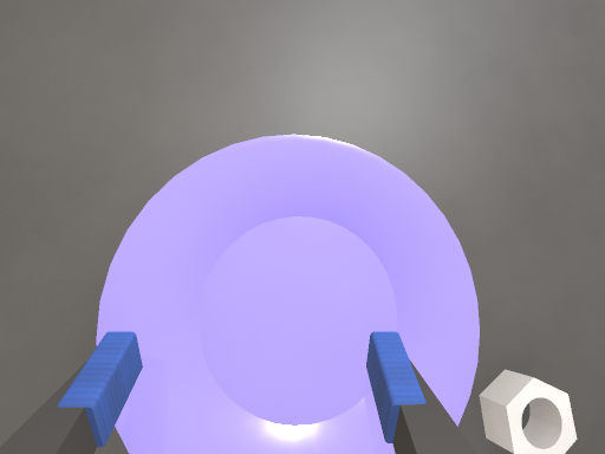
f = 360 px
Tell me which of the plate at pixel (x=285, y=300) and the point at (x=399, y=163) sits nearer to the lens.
The plate at pixel (x=285, y=300).
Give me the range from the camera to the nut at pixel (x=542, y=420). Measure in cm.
16.5 cm.
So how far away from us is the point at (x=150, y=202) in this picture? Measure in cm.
13.8 cm.
